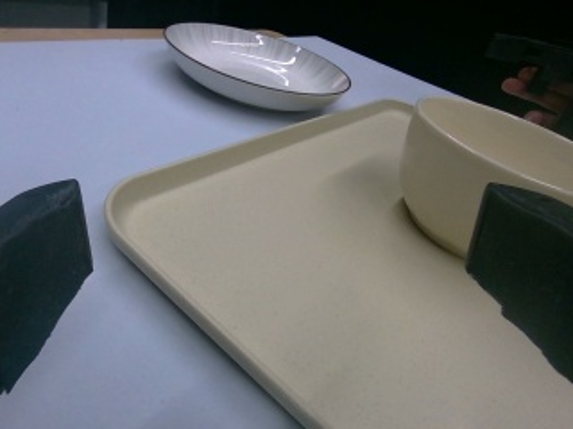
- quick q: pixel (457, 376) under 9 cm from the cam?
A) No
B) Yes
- A
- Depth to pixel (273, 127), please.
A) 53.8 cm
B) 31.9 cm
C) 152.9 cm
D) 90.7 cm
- B
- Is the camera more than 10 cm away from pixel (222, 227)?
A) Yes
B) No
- A
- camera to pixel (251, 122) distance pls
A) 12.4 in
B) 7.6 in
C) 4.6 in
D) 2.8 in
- A
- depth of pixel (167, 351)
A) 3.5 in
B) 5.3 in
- B
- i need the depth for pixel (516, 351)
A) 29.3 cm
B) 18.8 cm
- B
